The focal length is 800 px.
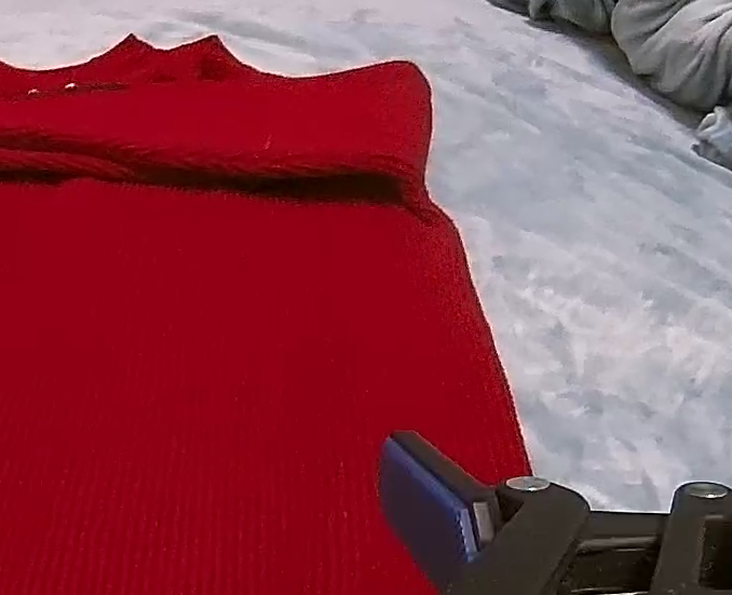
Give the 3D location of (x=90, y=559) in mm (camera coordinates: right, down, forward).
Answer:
(-123, 123, 345)

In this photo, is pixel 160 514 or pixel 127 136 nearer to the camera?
pixel 160 514

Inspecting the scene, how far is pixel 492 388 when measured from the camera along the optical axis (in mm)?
470

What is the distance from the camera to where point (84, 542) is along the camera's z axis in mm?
352

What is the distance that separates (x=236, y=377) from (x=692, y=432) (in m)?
0.279

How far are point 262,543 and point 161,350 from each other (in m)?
0.142

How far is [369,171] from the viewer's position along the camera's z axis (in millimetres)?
602

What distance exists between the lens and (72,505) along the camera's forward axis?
366 millimetres

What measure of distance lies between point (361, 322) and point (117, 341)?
14.9cm

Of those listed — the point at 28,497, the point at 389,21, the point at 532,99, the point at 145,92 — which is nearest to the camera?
the point at 28,497

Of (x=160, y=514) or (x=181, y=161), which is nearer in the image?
(x=160, y=514)

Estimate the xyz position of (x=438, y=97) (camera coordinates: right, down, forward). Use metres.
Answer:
(0.076, -0.194, 0.781)

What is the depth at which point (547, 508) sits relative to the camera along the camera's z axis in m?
0.095

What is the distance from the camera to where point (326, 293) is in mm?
519

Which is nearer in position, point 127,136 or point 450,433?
point 450,433

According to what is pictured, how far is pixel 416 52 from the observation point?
0.868 metres

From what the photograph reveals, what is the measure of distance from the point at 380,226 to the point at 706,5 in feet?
1.464

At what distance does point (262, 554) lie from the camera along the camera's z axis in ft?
1.200

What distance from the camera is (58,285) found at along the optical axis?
484mm

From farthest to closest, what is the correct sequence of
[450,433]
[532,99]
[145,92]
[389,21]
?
[389,21], [532,99], [145,92], [450,433]

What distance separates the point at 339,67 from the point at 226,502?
0.539m

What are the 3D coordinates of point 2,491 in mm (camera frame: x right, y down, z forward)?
(-175, 99, 364)

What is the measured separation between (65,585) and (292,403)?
0.161 m
